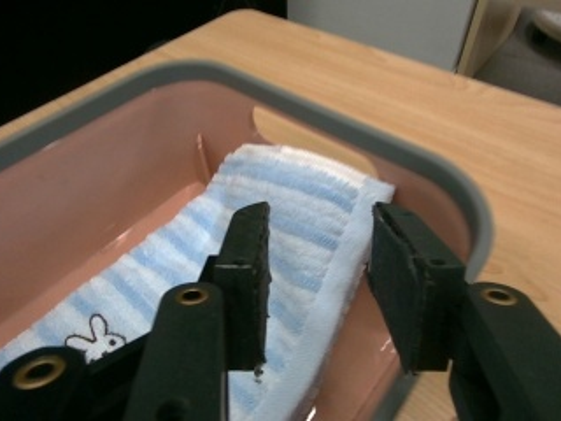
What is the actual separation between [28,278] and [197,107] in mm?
133

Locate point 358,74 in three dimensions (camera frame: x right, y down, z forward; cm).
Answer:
(7.4, -12.9, 36.0)

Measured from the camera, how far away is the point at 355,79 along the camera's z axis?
0.354 m

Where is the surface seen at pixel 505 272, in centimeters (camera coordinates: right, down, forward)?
(12.9, 3.6, 21.4)

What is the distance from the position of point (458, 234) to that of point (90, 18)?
1.433 metres

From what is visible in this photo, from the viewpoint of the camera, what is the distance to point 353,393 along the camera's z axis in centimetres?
17.3

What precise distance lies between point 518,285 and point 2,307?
281 millimetres

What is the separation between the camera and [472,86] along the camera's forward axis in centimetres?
33.5

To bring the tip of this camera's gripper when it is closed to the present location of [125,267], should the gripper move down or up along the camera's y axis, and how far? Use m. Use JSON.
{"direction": "down", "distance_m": 0.024}

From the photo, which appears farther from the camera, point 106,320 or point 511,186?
point 511,186

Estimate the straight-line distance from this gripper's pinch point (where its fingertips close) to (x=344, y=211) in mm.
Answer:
53

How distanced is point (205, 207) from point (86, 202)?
0.066 m

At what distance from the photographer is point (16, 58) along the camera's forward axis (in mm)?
1145

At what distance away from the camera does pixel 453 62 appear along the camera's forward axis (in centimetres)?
124.4

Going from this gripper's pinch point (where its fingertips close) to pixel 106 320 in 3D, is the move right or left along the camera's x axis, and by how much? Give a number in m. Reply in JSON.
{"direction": "left", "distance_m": 0.097}

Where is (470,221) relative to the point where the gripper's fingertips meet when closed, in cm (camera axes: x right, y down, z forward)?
(5.7, -0.2, 2.3)

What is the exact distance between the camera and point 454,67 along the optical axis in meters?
1.258

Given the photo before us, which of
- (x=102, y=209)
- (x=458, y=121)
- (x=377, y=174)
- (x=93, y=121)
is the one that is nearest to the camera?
(x=377, y=174)

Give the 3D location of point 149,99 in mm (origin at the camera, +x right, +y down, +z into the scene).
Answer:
(-73, -63, 216)

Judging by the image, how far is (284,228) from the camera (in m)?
0.172

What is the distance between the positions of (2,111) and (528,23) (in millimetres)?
2009

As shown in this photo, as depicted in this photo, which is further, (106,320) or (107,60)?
(107,60)

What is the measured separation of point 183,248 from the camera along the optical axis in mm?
218

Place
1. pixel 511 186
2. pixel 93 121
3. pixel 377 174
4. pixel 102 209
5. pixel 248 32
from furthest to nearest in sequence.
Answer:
pixel 248 32 → pixel 511 186 → pixel 102 209 → pixel 93 121 → pixel 377 174

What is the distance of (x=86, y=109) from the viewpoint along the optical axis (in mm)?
193

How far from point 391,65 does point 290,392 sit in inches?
12.96

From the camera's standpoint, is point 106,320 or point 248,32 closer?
point 106,320
